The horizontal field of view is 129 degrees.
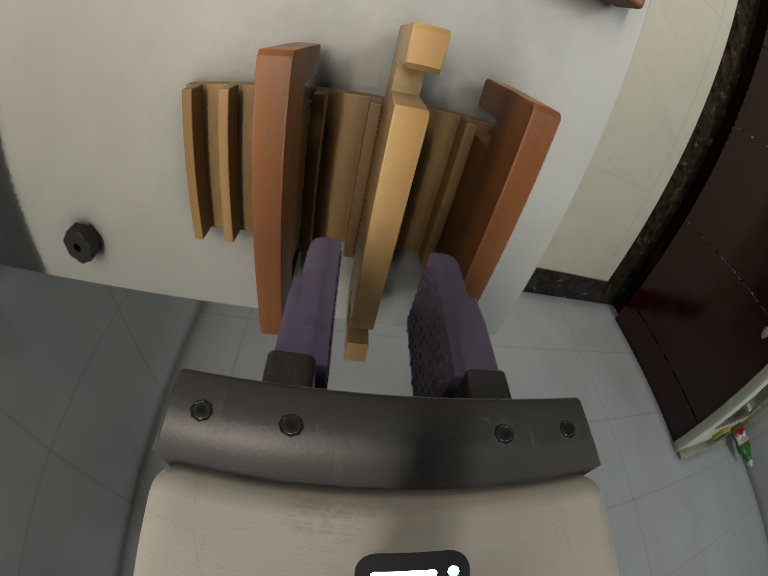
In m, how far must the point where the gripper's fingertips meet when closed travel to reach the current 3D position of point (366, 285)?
0.020

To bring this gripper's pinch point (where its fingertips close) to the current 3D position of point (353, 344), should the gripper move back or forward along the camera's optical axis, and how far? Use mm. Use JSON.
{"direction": "forward", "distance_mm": 49}

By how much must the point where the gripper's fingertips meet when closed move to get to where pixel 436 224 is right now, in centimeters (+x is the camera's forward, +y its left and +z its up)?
(5.2, -3.1, 3.3)

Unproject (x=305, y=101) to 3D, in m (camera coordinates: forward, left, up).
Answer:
(0.141, 0.037, 0.088)

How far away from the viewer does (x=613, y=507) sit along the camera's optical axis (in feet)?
2.295

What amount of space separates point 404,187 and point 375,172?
22mm

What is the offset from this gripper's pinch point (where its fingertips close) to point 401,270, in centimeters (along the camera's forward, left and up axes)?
(10.2, -1.4, 1.1)

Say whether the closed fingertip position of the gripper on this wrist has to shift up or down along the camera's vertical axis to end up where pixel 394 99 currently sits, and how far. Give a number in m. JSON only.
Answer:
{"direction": "up", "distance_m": 0.064}

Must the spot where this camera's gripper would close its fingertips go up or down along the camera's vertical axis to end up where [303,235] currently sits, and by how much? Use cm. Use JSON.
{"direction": "up", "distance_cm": 2.8}

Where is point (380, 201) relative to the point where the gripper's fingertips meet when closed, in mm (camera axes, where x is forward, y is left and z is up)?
(-9, -1, 30)

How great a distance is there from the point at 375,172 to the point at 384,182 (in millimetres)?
21

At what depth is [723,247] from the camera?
2.590 ft

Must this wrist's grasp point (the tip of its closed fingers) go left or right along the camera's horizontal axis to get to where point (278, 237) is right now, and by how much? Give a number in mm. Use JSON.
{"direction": "left", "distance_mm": 40}

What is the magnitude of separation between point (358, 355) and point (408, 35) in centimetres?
15.4

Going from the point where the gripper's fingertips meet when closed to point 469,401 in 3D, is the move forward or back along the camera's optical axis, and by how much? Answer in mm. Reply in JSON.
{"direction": "back", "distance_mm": 62}

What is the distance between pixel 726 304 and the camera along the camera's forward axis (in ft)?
2.512

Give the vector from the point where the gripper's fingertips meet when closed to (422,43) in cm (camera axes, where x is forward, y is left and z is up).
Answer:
(-4.7, -1.4, 7.2)

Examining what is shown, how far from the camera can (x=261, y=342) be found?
93.7 centimetres

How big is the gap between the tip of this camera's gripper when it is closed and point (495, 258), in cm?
5.3

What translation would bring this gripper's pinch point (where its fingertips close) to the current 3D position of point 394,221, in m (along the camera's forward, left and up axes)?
(-0.003, -0.006, 0.024)
